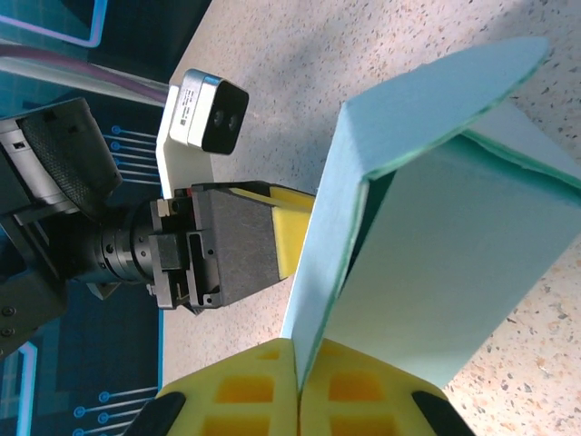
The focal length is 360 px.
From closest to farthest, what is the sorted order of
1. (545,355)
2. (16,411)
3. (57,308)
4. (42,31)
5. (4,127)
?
(545,355), (4,127), (57,308), (16,411), (42,31)

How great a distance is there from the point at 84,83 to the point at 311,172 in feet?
2.157

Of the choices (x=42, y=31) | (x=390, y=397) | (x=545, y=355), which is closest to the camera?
(x=390, y=397)

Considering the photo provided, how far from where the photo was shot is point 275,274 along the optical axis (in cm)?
16.9

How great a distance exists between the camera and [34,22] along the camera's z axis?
2.025 ft

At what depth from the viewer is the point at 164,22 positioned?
0.630 metres

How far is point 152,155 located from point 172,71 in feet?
0.622

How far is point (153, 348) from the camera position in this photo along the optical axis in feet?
2.394

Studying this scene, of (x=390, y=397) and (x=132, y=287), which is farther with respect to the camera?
(x=132, y=287)

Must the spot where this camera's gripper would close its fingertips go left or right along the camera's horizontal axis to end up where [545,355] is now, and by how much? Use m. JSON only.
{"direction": "right", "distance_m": 0.106}

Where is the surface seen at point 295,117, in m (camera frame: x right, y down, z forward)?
(0.003, -0.096, 0.328)

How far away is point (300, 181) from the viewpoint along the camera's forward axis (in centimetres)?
31.5

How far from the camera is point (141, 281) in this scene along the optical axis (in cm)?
22.8

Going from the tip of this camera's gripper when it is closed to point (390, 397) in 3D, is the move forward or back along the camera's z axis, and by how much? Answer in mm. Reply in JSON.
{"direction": "back", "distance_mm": 31}

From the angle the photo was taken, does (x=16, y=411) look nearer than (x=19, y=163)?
No

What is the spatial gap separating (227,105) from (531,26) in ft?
0.516

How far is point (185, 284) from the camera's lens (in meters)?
0.196

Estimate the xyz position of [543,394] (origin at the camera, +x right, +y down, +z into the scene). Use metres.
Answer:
(0.106, 0.073, 0.149)

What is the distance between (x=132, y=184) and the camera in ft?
2.526

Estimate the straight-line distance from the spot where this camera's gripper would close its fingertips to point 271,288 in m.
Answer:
0.252

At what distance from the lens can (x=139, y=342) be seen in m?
0.717

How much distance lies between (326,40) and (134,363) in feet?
2.258

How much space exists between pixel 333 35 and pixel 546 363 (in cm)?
26.5

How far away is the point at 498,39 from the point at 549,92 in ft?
0.134

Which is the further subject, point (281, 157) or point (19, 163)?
point (281, 157)

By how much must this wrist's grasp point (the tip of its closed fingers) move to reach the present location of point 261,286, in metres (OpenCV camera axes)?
(-0.016, -0.003, 0.079)

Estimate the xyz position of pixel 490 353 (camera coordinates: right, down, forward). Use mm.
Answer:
(95, 63, 168)
